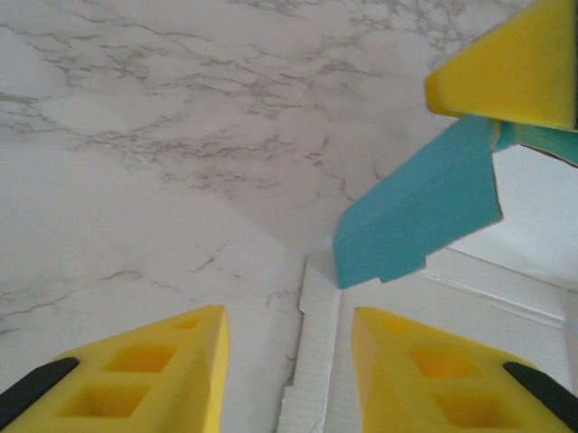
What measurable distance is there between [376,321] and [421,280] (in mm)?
176

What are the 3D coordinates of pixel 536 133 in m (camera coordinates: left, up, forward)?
(-0.081, 0.027, 0.115)

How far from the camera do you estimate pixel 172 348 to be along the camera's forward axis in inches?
2.75

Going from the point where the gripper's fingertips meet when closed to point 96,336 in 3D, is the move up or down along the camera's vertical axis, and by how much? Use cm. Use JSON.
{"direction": "down", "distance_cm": 2.6}

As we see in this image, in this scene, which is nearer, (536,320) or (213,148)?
(213,148)

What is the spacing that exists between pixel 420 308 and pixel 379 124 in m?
0.147

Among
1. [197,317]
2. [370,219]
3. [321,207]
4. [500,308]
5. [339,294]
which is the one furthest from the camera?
[500,308]

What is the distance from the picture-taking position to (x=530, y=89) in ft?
0.325

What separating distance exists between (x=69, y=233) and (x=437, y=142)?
0.583ft

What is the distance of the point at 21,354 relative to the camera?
147 millimetres

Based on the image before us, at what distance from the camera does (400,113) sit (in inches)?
11.94

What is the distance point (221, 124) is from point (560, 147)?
18.0 cm

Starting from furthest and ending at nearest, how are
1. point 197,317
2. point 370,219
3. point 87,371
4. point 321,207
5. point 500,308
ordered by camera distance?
point 500,308, point 321,207, point 370,219, point 197,317, point 87,371

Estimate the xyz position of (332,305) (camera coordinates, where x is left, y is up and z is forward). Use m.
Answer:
(-0.027, -0.054, 0.209)

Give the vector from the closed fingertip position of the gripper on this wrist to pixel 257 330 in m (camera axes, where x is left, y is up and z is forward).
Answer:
(0.017, -0.032, 0.093)

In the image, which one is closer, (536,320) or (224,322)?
(224,322)

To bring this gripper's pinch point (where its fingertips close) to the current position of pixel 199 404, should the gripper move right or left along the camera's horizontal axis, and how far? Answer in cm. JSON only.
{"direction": "left", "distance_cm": 1.8}

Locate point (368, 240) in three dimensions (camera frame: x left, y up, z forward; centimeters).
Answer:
(-4.2, -1.3, 18.6)

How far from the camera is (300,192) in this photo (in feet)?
0.762

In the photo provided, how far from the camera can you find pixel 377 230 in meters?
0.176

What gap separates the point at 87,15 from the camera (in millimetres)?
224

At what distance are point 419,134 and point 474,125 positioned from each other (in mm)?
182

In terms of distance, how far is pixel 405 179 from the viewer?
16.5 cm

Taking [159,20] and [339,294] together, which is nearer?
[339,294]

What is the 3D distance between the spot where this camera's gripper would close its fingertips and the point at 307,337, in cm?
10.8

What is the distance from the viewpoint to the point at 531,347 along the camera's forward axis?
10.03 inches

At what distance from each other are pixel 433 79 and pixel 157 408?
5.62 inches
